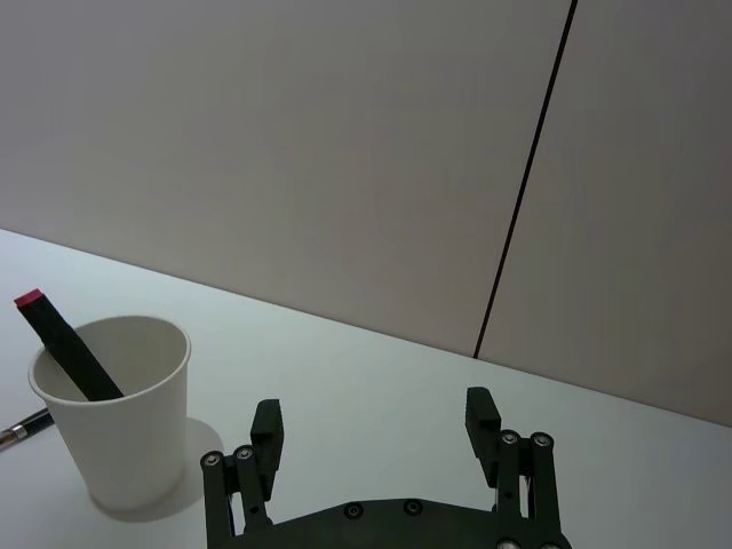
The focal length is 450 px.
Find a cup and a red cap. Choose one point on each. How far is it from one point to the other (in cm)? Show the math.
Cup: at (116, 418), depth ≈ 25.1 cm
Red cap: at (29, 297), depth ≈ 26.6 cm
Offset across the image ≈ 9.0 cm
Depth offset = 26.6 - 25.1 = 1.5 cm
Straight-line distance = √(offset across the image² + depth offset²) = √(9.0² + 1.5²) = 9.1 cm
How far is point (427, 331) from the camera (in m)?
0.501
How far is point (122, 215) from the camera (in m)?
0.563
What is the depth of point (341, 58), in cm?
40.2
